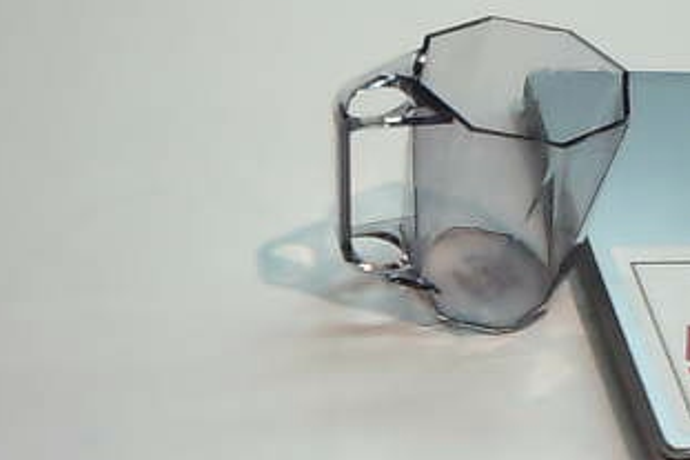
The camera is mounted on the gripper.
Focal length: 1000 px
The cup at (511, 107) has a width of 10 cm.
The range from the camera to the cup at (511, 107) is 40 cm.
